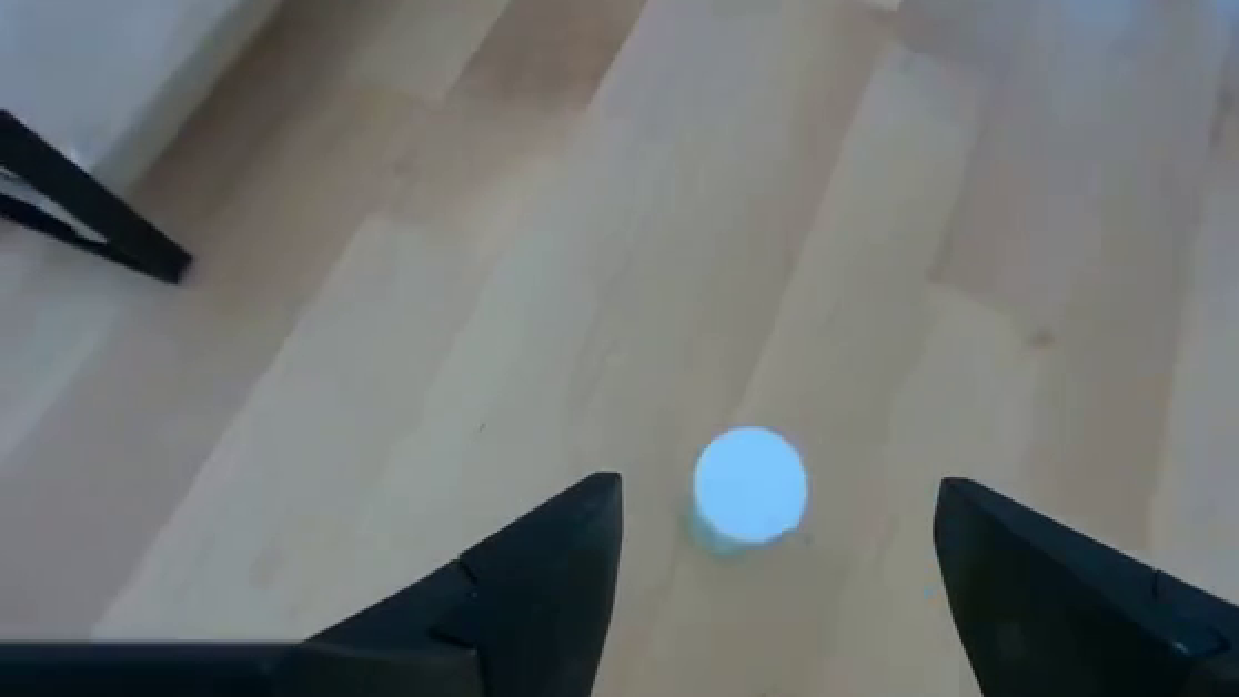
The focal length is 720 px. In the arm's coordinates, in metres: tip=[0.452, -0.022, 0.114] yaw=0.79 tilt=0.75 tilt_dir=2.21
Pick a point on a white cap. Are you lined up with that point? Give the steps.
White cap: pixel (751, 480)
Spot straight below the gripper: (699, 596)
Gap right in the picture ≈ 0.005 m
Gap up in the picture ≈ 0.019 m
Picture right, in the arm's axes = (cos(yaw), sin(yaw)) = (cos(0.79), sin(0.79)) = (0.704, 0.710)
Picture up, in the arm's axes = (-sin(yaw), cos(yaw)) = (-0.710, 0.704)
Move = gap right · picture right + gap up · picture up = 0.005 · (0.704, 0.710) + 0.019 · (-0.710, 0.704) = (-0.010, 0.017) m
Target = tip + move = (0.452, -0.022) + (-0.010, 0.017) = (0.442, -0.005) m
Length of the move = √((-0.010)² + 0.017²) = 0.01972 m
Lined up (within 0.02 m)? 0.01972 < 0.02, so yes
